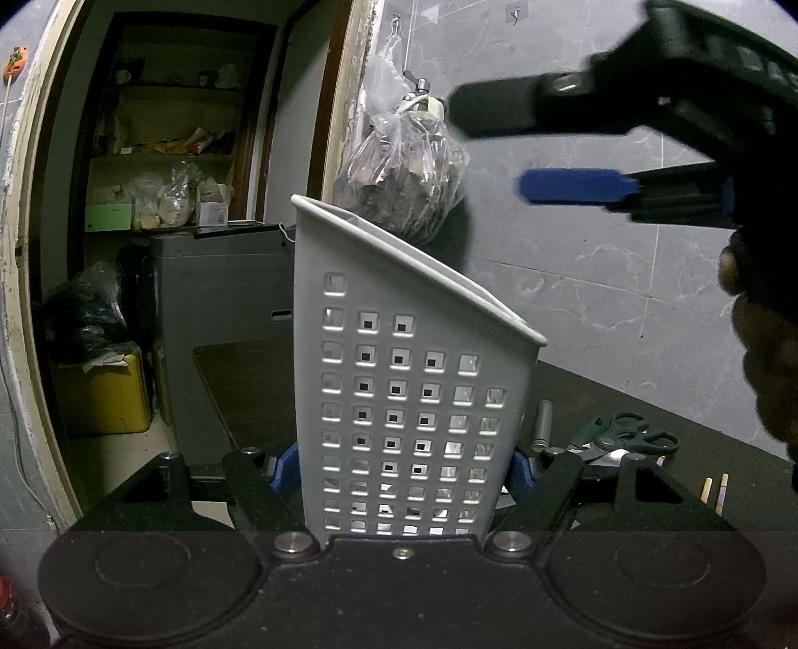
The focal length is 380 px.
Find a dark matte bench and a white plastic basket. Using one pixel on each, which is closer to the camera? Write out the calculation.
Dark matte bench: pixel (698, 430), depth ≈ 36.1 cm
White plastic basket: pixel (414, 400), depth ≈ 10.7 cm
Compare the depths: 10.7 < 36.1
Closer to the camera: white plastic basket
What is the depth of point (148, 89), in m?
1.204
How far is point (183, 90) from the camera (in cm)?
131.6
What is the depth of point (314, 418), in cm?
11.0
